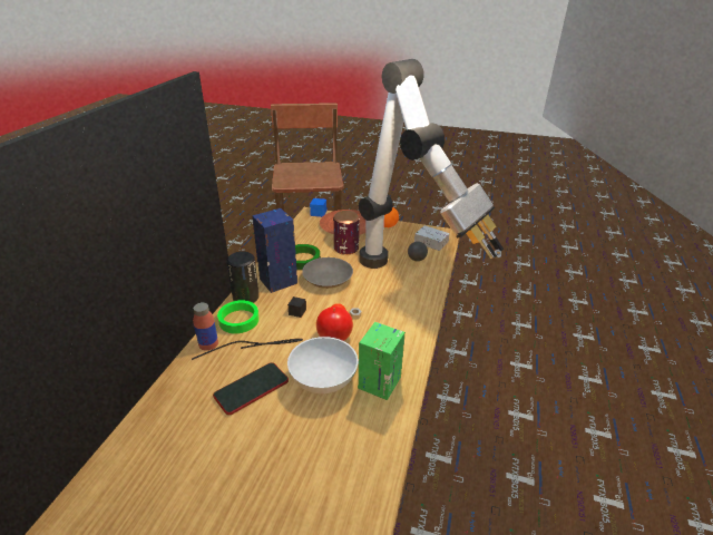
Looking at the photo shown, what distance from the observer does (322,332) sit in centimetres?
104.6

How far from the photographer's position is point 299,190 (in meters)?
2.914

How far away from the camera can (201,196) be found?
5.335 ft

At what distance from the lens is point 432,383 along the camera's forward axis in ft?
7.313

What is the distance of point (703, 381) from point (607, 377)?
17.41 inches

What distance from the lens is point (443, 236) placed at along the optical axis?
1.423 m

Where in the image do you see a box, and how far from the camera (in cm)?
(275, 249), 117.4 cm

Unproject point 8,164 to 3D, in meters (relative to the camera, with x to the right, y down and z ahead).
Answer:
(-0.692, -0.205, 0.949)

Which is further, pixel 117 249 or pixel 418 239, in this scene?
pixel 418 239

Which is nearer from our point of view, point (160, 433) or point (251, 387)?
point (160, 433)

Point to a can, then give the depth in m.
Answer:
(345, 232), 1.345 m

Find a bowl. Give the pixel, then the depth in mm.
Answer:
(322, 365), 1018 mm

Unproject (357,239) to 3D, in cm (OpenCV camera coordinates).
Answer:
(0.2, -8.2, 137.7)

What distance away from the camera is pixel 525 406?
6.986 ft

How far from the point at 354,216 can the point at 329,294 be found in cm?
25.4

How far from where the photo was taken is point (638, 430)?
6.663 ft

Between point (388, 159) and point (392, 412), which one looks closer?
point (392, 412)

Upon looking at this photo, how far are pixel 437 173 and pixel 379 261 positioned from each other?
401 mm

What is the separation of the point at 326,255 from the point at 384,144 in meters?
0.396

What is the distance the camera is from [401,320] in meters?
1.152
